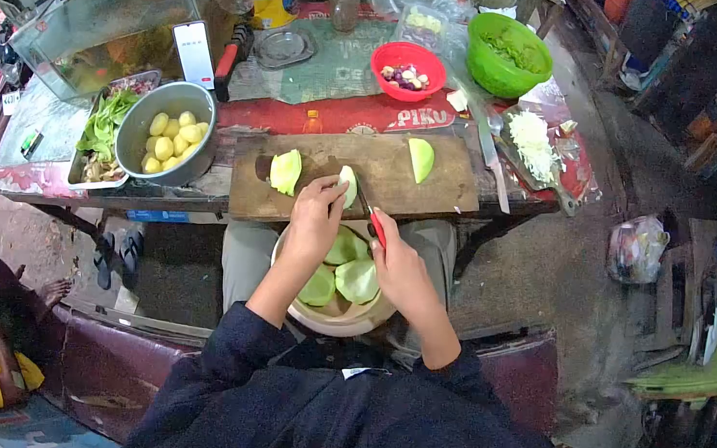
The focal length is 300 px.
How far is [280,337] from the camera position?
0.389 meters

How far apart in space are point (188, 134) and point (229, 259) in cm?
24.0

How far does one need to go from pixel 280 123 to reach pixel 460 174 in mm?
349

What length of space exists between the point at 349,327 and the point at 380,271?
119 millimetres

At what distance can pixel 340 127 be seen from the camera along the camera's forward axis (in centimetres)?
54.7

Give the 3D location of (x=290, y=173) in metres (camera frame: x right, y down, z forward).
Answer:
(-0.105, -0.078, 0.447)

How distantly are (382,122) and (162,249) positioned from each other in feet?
3.434

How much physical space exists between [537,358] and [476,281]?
546 mm

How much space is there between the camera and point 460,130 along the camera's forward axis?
1.861 feet

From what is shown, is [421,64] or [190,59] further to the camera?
[421,64]

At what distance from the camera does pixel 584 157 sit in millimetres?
587

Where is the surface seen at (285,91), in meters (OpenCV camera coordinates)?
(-0.147, -0.267, 0.551)

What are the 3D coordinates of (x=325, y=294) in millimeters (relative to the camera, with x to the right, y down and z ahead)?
(-59, 129, 532)

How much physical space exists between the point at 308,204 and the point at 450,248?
0.916 ft

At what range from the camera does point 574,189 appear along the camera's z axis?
0.548m

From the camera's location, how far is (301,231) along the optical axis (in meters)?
0.388

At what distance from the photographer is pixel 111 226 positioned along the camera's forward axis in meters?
1.050

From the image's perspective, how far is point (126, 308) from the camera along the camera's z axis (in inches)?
38.16

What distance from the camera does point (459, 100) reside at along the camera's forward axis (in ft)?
1.845
